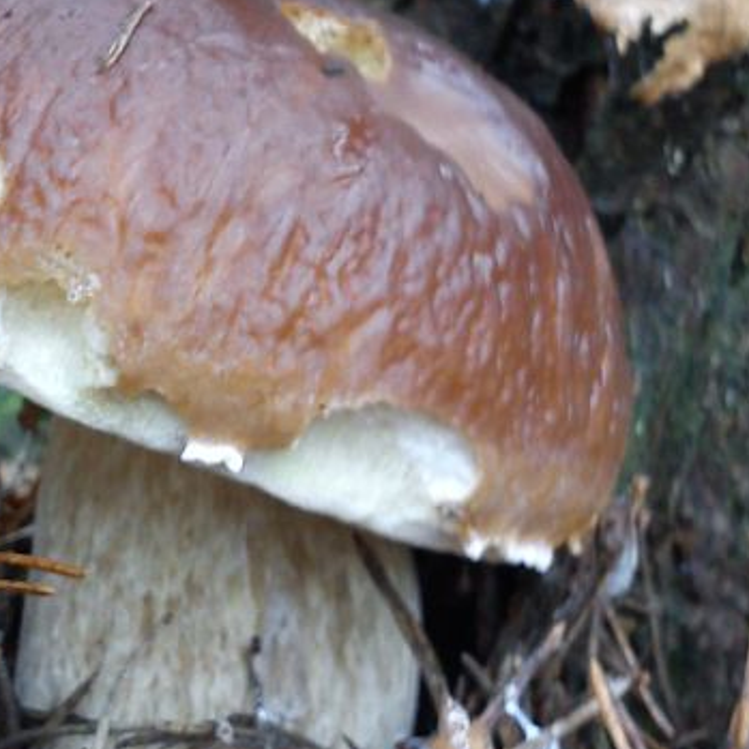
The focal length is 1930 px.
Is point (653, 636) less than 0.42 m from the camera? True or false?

True.

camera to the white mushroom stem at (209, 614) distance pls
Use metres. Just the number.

0.215

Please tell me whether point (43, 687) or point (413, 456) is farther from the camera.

point (43, 687)

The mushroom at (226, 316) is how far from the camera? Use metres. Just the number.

0.177

